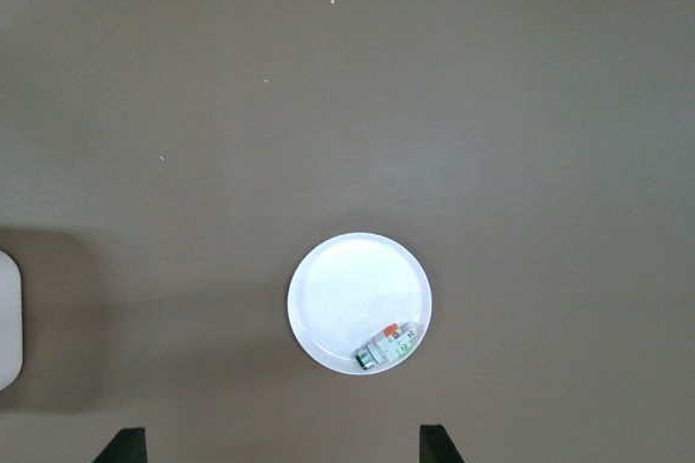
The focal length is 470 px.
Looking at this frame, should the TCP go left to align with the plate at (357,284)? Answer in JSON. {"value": false}
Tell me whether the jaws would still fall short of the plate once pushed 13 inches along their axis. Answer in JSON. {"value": true}
